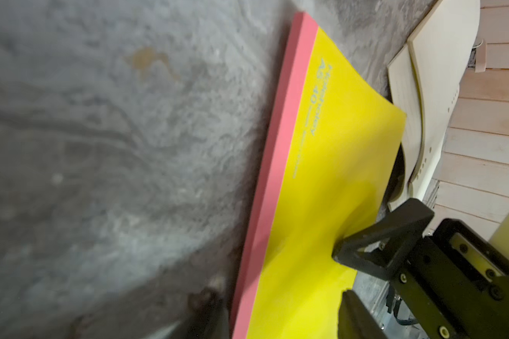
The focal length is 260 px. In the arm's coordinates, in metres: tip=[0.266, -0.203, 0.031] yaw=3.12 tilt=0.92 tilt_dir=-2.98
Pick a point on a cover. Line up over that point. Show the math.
Cover: at (340, 160)
Spot straight below the gripper: (255, 283)
Gap right in the image ≈ 0.065 m
Gap up in the image ≈ 0.030 m
Image right, in the arm's axes = (cos(yaw), sin(yaw)) = (cos(3.12), sin(3.12)) = (-1.000, 0.022)
Image up, in the arm's axes = (-sin(yaw), cos(yaw)) = (-0.022, -1.000)
Move = gap right * image right + gap up * image up = 0.065 * (-1.000, 0.022) + 0.030 * (-0.022, -1.000) = (-0.066, -0.029) m
Target = tip + move = (0.266, -0.203) + (-0.066, -0.029) = (0.200, -0.232) m
Distance to move = sqrt((-0.066)^2 + (-0.029)^2) = 0.072 m
Lined up before the move (within 0.02 m)? 0.072 >= 0.02, so no
